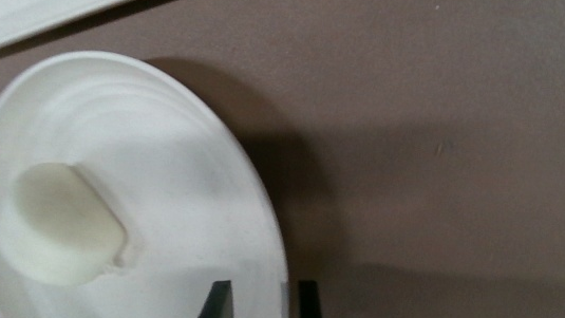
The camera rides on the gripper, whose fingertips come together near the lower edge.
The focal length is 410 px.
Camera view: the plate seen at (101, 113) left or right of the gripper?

Left.

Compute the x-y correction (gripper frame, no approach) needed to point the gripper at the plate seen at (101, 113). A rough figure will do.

0.09 m left and 0.08 m up.

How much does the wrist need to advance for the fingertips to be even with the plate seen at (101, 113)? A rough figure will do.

About 0.06 m.

